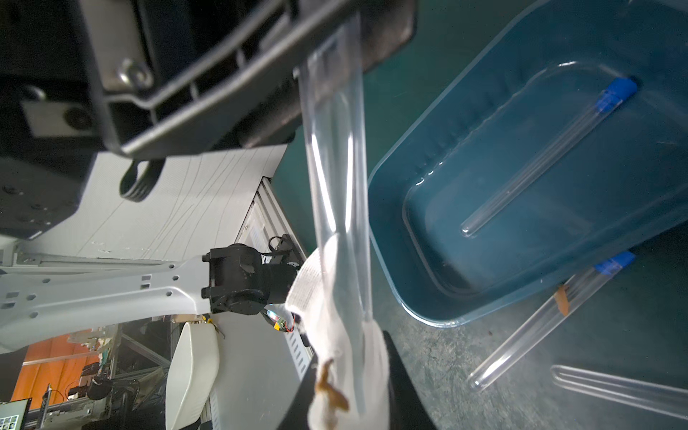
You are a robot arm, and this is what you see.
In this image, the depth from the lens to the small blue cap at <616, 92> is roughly 0.181 metres.
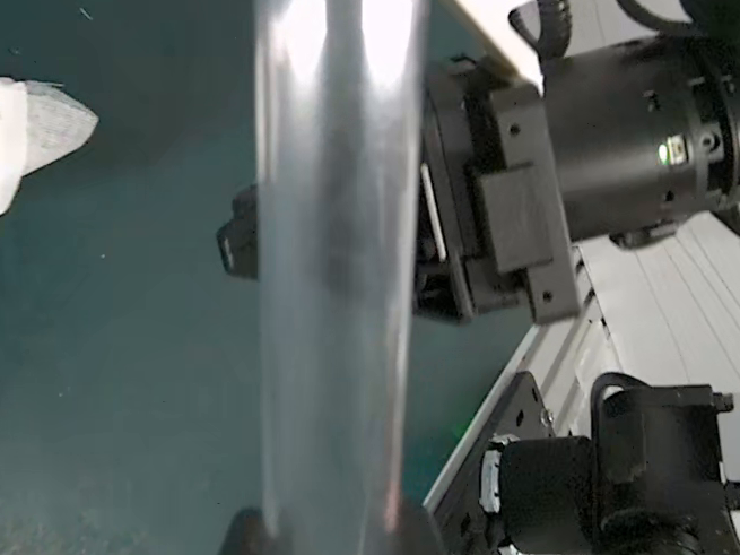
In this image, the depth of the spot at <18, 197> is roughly 0.274 metres.
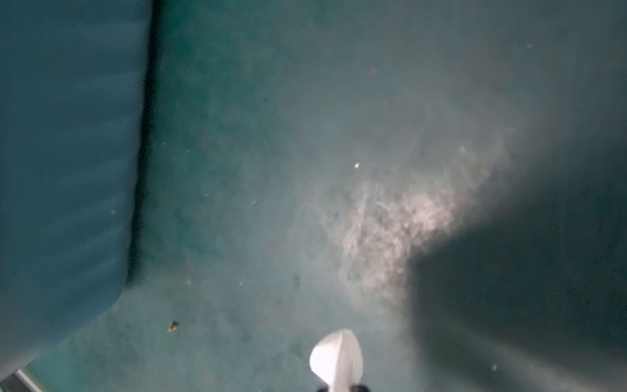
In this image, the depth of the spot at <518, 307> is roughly 0.103 metres.
